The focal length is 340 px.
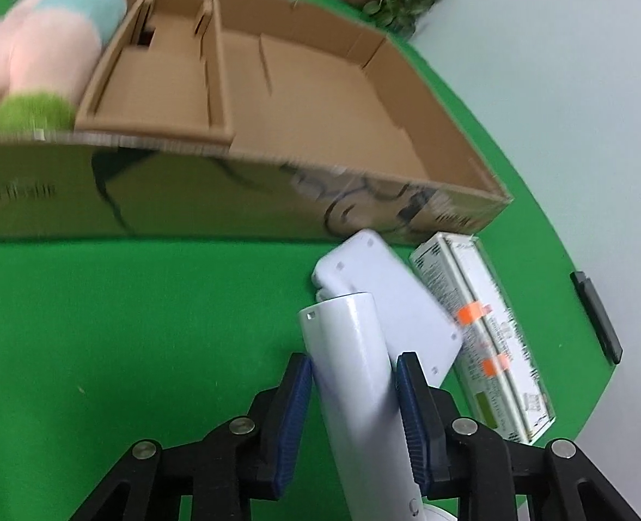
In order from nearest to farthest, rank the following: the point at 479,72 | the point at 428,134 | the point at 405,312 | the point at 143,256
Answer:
the point at 143,256 → the point at 405,312 → the point at 428,134 → the point at 479,72

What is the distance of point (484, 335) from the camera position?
0.218 meters

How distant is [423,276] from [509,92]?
2.217ft

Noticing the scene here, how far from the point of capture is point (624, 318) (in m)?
0.438

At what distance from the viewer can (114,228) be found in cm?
16.4

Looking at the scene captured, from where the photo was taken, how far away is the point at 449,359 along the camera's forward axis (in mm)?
206

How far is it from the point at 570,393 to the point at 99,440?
0.458 metres

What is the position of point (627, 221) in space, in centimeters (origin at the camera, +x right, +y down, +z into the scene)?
(58.1, -8.4, 43.5)

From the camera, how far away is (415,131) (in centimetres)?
38.0

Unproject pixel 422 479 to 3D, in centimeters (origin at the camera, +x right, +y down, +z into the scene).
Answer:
(2.4, 5.4, 6.7)

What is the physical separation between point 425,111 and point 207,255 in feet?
1.030

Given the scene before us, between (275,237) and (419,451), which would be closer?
(419,451)

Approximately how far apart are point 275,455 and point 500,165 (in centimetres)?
69.1

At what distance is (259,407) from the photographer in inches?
3.57

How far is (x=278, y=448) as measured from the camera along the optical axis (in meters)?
0.072

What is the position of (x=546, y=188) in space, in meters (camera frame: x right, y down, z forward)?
(0.482, -0.161, 0.591)

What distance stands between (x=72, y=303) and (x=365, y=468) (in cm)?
16.3

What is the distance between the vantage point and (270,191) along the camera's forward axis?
0.586ft

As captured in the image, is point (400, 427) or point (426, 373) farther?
point (426, 373)

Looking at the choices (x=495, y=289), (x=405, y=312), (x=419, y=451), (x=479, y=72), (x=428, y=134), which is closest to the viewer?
(x=419, y=451)

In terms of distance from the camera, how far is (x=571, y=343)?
14.22 inches

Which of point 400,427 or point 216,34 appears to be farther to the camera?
point 216,34

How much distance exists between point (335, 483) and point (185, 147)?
18.5 centimetres
